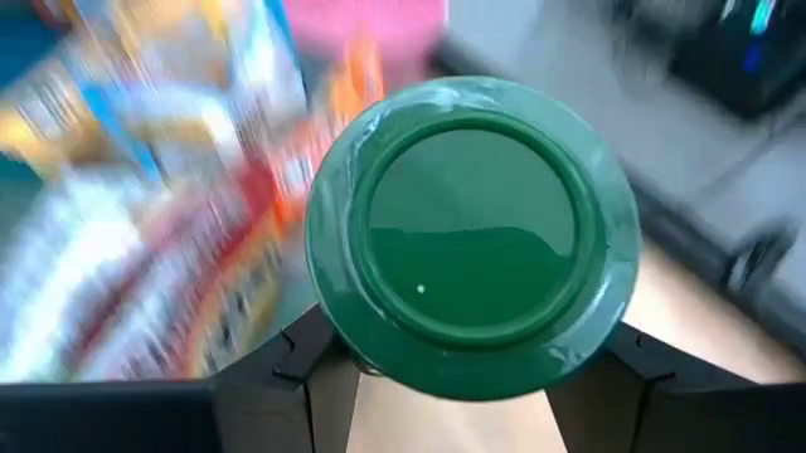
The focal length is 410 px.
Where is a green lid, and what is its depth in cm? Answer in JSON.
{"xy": [474, 234], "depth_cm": 6.3}
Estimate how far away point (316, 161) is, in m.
0.168
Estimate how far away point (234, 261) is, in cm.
14.9
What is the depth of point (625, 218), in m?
0.065
